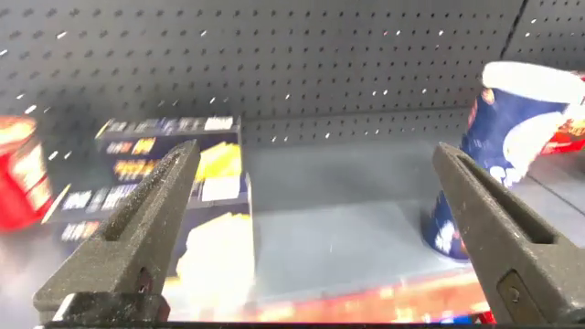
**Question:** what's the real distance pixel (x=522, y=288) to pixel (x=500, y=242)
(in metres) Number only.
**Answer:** 0.012

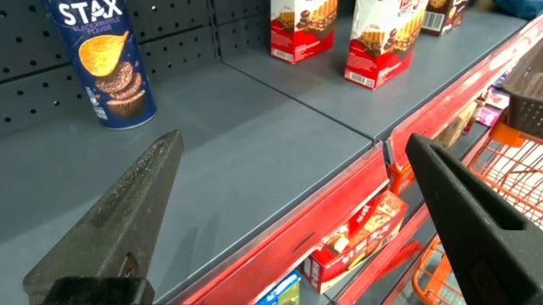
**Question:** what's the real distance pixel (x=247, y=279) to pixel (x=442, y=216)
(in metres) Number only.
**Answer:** 0.177

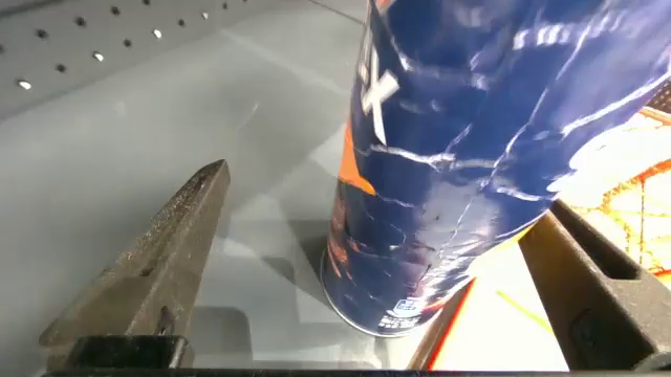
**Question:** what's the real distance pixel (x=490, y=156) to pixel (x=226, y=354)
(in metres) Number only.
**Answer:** 0.139

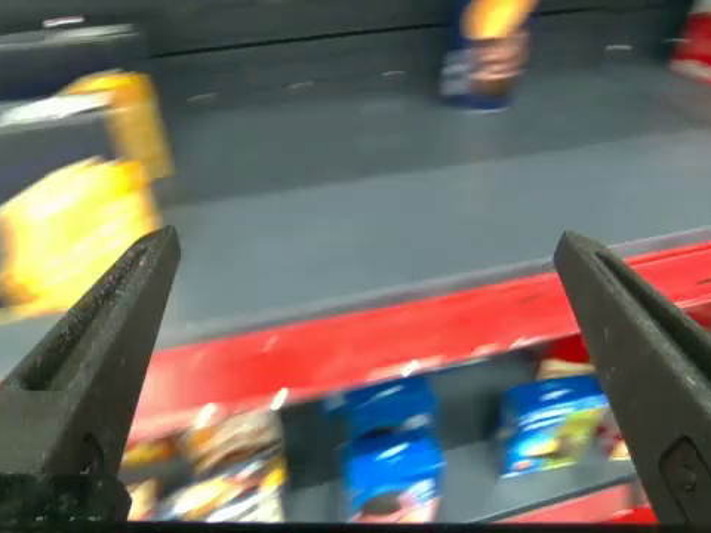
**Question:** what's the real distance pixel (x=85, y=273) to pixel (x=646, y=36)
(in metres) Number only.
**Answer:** 0.587

